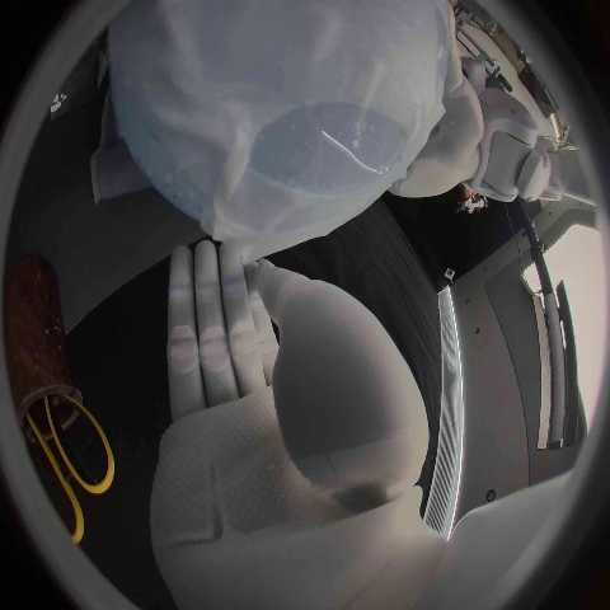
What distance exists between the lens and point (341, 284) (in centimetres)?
89.9

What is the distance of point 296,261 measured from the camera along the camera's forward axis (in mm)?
797
